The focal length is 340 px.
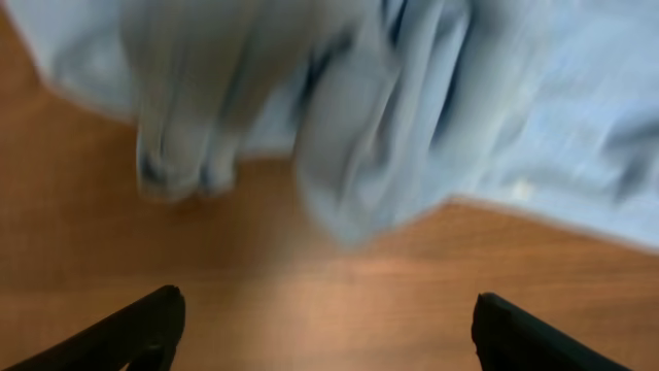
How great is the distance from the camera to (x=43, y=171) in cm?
16.5

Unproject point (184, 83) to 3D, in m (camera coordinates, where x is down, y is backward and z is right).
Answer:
(-0.046, -0.148, -0.065)

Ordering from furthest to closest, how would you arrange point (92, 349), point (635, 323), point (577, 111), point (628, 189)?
point (635, 323)
point (628, 189)
point (577, 111)
point (92, 349)

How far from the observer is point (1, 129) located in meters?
0.156

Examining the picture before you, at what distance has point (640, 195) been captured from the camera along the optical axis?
207mm

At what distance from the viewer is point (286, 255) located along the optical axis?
7.74 inches

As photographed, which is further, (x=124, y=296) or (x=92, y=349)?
(x=124, y=296)

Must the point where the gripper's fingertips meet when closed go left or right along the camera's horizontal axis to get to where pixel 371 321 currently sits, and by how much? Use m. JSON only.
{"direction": "right", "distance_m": 0.027}

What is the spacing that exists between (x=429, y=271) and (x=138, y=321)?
0.175 metres

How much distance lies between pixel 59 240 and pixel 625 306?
37.2cm

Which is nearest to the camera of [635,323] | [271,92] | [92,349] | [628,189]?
[92,349]

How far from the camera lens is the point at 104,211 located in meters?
0.175

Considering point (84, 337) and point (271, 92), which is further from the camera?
point (271, 92)

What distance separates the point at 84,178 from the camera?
0.168 meters

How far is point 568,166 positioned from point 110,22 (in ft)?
0.815

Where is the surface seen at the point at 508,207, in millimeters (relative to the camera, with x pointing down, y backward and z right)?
(13, -200, 107)

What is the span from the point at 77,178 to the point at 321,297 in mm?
149

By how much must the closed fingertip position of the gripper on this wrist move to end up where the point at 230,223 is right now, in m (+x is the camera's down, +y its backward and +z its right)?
(-0.014, -0.090, -0.055)

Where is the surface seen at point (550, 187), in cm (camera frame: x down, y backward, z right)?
(0.0, -19.8, 13.1)

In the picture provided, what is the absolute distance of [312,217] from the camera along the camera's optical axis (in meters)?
0.189

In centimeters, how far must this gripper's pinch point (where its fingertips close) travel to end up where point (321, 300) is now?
12.2

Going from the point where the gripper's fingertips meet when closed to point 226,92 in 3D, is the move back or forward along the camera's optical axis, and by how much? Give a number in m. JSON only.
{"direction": "forward", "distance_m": 0.055}

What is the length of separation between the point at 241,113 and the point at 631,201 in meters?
0.240

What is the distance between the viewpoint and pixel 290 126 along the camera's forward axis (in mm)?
166

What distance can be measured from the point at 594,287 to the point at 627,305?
0.037 metres

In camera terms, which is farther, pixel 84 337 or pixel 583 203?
pixel 583 203

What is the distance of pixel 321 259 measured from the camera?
0.200m
